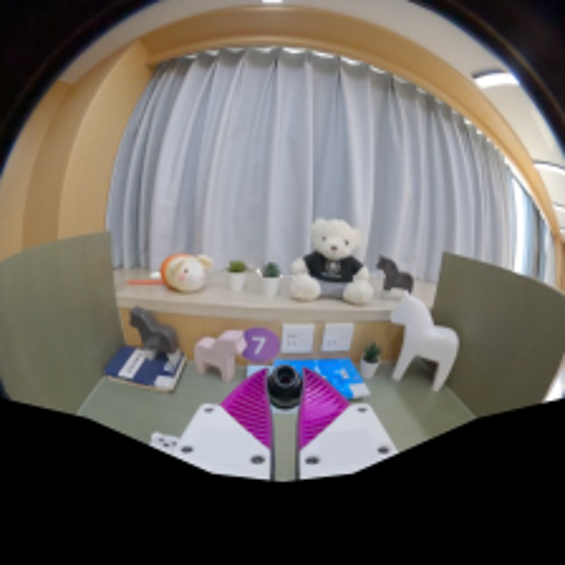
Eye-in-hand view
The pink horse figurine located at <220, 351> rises 142 millimetres from the work surface.
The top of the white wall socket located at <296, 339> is 143 millimetres above the work surface.
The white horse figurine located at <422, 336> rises 235 millimetres from the work surface.
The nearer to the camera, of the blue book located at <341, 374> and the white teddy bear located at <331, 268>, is the blue book.
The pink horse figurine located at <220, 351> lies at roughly 506 millimetres from the camera.
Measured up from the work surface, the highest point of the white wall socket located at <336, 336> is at 143 millimetres.
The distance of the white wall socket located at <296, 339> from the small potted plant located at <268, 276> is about 198 millimetres.
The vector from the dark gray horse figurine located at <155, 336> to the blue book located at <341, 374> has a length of 509 millimetres.
